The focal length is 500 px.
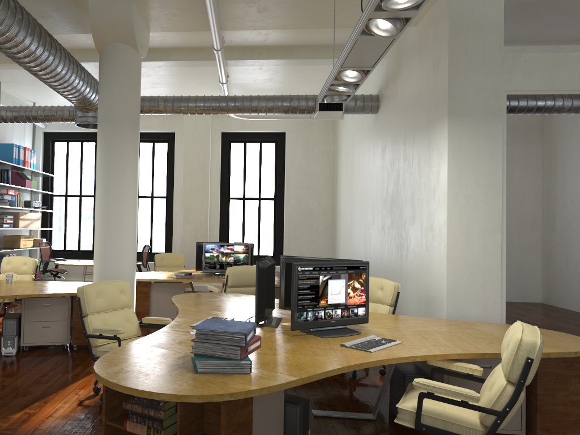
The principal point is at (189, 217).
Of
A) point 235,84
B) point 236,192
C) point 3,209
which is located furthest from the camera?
point 236,192

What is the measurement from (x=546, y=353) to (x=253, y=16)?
4647 millimetres

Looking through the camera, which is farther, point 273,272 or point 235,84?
point 235,84

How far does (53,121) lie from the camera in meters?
9.44

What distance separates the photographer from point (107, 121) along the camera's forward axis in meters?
5.97

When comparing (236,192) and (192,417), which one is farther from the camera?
(236,192)

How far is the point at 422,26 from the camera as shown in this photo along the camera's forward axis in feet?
19.9

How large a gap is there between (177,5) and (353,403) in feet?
15.3

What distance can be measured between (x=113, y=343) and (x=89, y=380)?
2.72 ft

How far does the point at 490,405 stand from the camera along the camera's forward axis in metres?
2.73

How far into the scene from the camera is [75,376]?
16.7 ft

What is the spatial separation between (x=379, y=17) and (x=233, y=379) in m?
2.38

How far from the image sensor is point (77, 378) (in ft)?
16.5

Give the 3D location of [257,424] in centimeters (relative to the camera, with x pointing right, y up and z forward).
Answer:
(40, -122, 296)

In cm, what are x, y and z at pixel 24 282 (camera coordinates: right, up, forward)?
(-225, -88, 684)

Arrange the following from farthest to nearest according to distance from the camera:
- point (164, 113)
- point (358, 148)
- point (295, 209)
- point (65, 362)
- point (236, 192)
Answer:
point (236, 192) > point (295, 209) > point (358, 148) > point (164, 113) > point (65, 362)

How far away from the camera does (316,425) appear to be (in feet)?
13.0

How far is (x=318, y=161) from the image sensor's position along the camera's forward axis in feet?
39.9

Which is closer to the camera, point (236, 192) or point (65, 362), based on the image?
point (65, 362)

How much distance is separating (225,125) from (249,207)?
26.0 feet

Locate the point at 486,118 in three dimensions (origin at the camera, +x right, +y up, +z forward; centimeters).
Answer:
(308, 103, 521)

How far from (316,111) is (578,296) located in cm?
713

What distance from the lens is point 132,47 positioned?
19.7 feet
